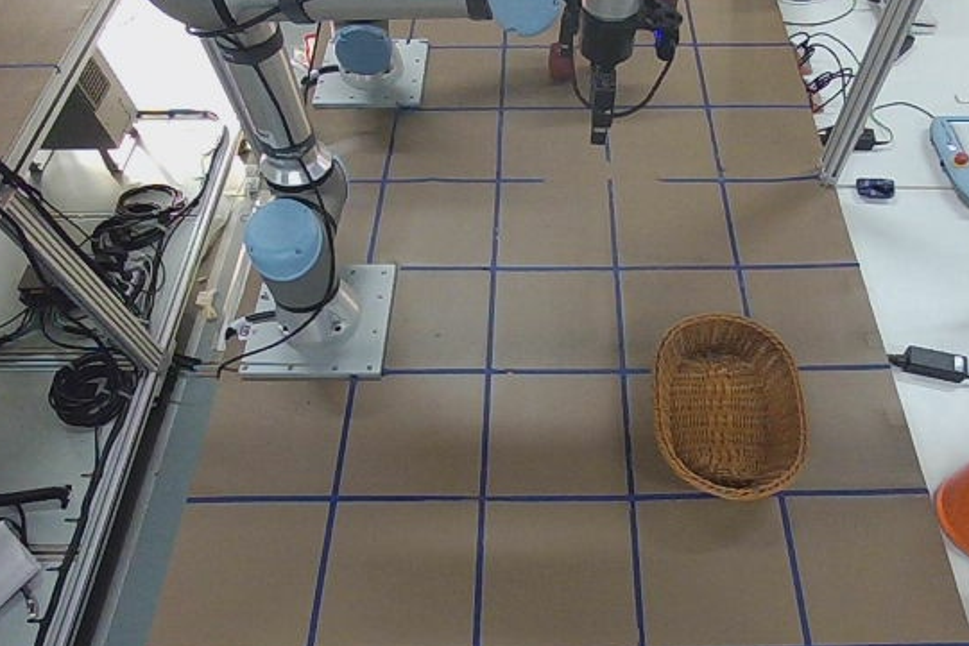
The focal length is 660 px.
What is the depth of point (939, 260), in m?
1.40
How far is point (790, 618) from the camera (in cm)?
97.1
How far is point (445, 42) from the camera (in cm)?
167.7
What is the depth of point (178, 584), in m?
1.00
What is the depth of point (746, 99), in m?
1.56
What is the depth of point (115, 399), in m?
1.88
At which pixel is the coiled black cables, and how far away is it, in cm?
(92, 391), 198.9 cm
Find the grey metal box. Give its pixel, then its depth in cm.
(101, 113), 219.5 cm
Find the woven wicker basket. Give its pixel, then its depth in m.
(729, 389), 1.141 m
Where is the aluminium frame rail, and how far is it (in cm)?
(896, 22), 110.2 cm
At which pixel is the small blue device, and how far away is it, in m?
(871, 187), 1.494 m
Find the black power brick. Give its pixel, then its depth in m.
(914, 358), 1.266 m
